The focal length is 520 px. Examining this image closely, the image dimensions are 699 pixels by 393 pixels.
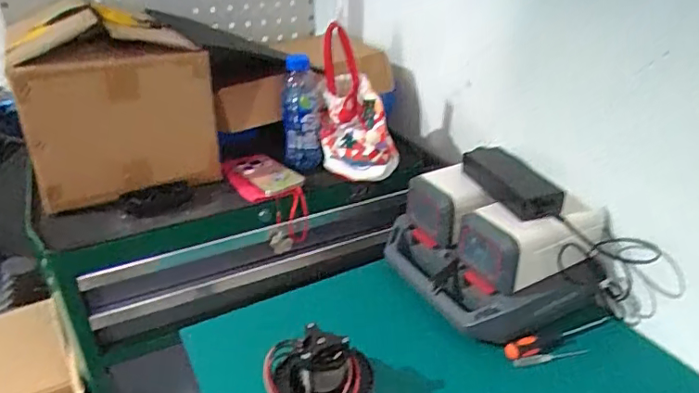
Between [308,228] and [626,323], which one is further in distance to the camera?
[308,228]

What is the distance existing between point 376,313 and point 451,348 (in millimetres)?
122

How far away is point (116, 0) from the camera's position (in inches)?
39.50

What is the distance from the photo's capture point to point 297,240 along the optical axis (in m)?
0.907

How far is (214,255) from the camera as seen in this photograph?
85.4cm

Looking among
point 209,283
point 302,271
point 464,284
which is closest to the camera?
point 464,284

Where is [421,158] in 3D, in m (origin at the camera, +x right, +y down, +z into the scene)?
(0.151, -0.079, 1.088)

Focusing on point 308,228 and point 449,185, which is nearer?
point 449,185

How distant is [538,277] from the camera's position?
73.9 centimetres

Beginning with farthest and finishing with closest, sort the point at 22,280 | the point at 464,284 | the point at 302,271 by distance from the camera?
the point at 22,280 > the point at 302,271 > the point at 464,284

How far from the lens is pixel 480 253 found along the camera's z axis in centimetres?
76.2

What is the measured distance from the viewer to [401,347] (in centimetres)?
73.8

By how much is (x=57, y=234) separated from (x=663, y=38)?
1.026 meters

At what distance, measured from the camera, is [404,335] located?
75.3 centimetres

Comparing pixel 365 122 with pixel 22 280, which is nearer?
pixel 365 122

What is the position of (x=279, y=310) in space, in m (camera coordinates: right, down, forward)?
(-0.107, 0.174, 0.792)

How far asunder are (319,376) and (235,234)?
0.306 m

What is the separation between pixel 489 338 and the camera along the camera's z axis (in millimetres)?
734

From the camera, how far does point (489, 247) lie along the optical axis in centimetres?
74.6

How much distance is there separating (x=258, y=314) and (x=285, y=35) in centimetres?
70.8

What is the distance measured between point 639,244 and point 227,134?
2.367ft

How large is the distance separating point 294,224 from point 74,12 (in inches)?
19.80

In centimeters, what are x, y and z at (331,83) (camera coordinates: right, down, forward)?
(-3.3, -20.5, 93.8)
